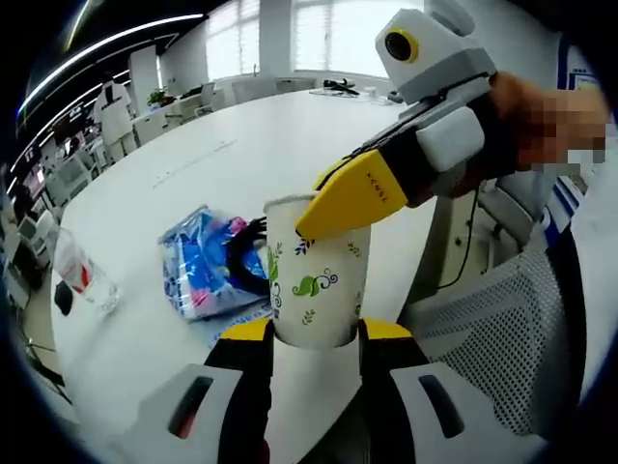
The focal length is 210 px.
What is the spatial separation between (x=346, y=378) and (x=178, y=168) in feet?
1.922

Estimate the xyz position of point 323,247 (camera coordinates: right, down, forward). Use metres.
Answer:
(0.004, 0.008, 0.094)

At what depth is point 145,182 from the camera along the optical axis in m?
0.411

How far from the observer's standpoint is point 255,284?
0.200 metres

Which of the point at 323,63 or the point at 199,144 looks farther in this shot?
the point at 323,63

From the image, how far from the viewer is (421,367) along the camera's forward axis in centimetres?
5.4

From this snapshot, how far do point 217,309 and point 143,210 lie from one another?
33.9 cm

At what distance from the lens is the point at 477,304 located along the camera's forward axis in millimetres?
125

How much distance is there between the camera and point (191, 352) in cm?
16.4

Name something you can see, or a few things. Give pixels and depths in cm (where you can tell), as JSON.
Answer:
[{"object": "blue packet", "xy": [198, 261], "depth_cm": 22.1}, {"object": "paper cup", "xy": [316, 271], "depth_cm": 9.5}, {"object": "black cable", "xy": [239, 253]}, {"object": "plastic bottle", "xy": [80, 275]}, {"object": "white counter", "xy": [251, 145], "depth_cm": 51.9}]

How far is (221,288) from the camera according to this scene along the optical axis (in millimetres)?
175

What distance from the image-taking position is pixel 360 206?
0.078 metres

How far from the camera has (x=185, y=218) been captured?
0.264 m

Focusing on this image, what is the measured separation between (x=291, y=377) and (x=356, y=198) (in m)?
0.179

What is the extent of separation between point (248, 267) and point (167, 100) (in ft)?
12.667

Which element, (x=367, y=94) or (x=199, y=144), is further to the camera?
(x=367, y=94)

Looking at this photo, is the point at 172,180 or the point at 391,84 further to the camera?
the point at 391,84

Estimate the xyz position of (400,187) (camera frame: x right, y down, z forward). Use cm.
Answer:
(3.2, -1.7, 7.3)
